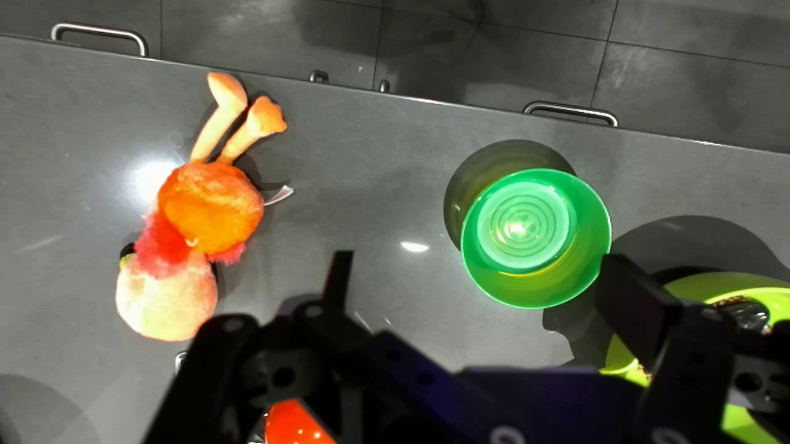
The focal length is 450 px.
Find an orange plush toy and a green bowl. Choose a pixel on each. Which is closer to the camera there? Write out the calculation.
Orange plush toy: pixel (207, 213), depth ≈ 35.3 cm
Green bowl: pixel (536, 229), depth ≈ 41.1 cm
Comparison: 35.3 < 41.1
Closer: orange plush toy
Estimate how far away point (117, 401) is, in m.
0.496
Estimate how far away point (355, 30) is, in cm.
130.1
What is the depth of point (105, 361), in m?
0.483
